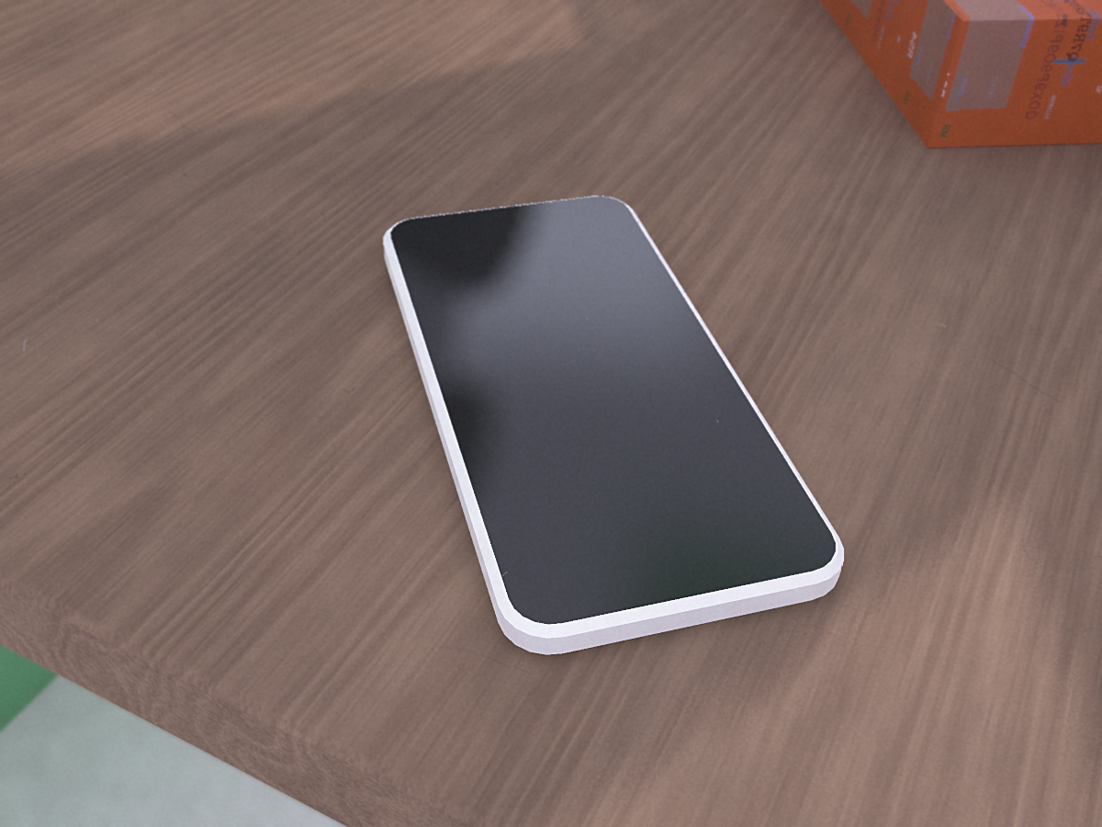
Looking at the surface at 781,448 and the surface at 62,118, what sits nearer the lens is the surface at 781,448.
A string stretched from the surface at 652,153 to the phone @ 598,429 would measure 14 centimetres.
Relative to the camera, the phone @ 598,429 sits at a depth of 25 centimetres.
